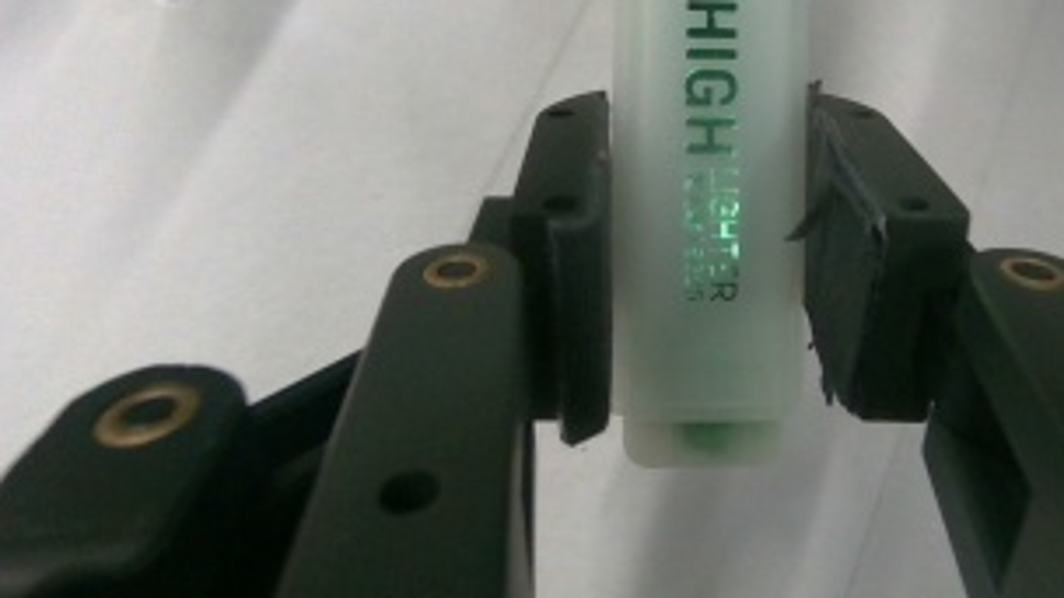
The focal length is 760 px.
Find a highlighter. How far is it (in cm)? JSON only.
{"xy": [712, 162], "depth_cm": 8.3}
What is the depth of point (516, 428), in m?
0.058
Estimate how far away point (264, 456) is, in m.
0.065
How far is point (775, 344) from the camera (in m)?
0.085
